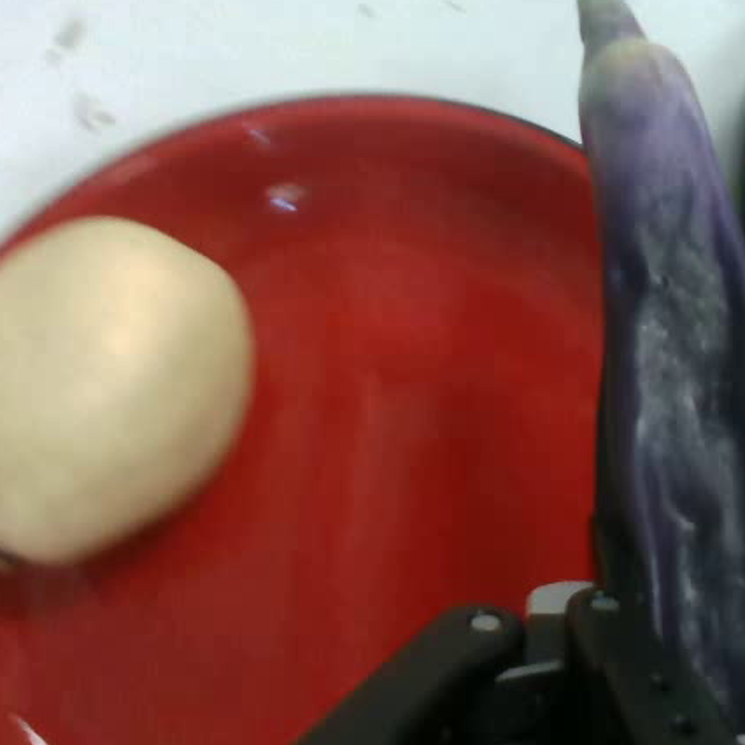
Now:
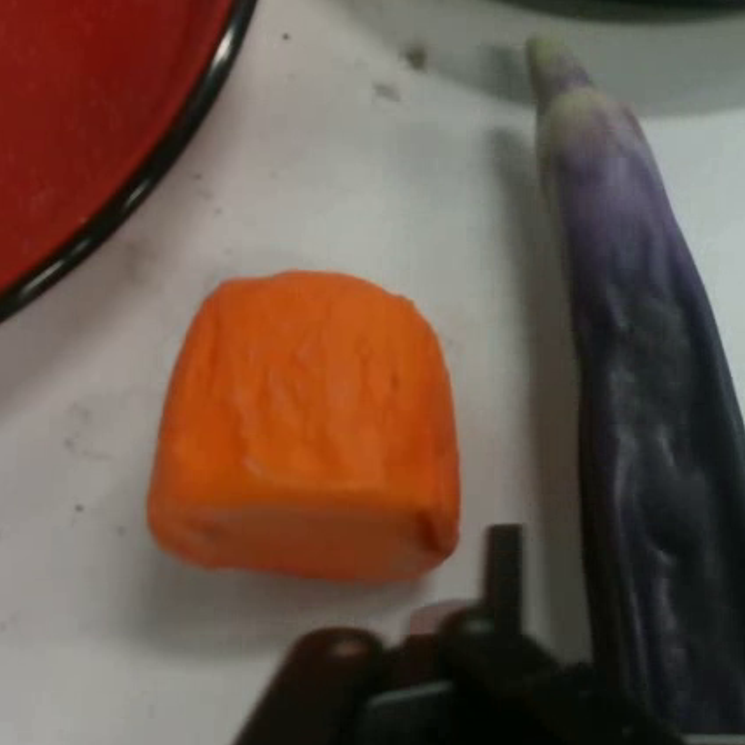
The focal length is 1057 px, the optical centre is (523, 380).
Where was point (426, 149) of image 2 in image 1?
out of view
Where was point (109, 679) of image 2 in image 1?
out of view
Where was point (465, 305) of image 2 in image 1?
out of view
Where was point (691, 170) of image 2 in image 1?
out of view
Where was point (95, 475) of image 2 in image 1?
out of view
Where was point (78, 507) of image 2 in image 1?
out of view
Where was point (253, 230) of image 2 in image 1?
out of view
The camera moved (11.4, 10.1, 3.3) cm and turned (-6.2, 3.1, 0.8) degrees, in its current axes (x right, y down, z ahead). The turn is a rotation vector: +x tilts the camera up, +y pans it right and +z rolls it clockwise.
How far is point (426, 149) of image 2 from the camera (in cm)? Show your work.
Match in image 1: out of view, so can't triangulate
Estimated depth ~ 25.8 cm
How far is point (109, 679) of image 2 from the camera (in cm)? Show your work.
Match in image 1: out of view, so can't triangulate
Estimated depth ~ 22.6 cm
